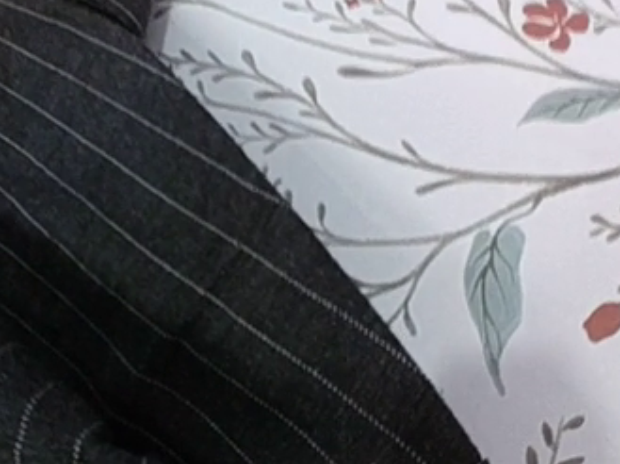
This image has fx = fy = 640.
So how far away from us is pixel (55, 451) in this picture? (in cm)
10.3
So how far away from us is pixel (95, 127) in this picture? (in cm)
14.1
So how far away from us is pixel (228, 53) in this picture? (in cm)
15.5
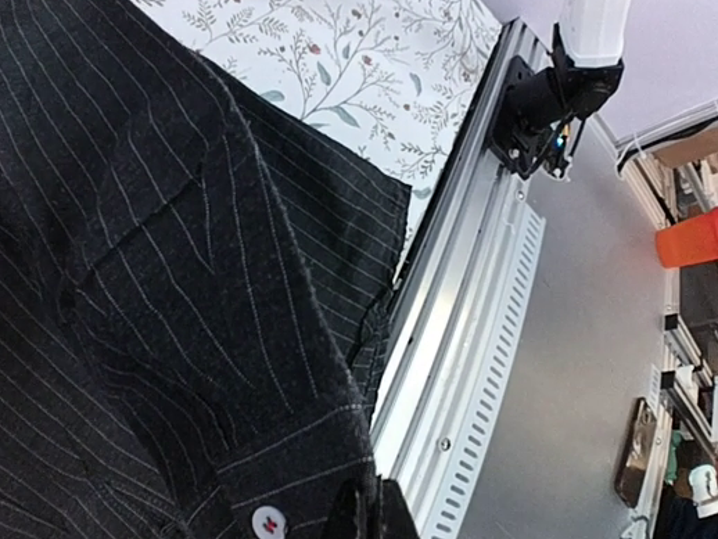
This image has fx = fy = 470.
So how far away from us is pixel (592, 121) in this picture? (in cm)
67.6
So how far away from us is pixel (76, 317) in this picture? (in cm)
19.4
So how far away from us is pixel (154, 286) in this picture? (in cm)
19.0
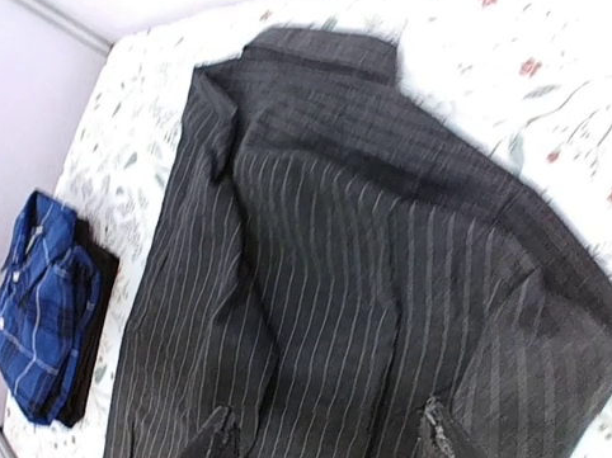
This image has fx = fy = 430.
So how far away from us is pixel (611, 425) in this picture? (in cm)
17.8
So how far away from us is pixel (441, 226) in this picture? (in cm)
23.3
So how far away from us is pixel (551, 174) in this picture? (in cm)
23.1
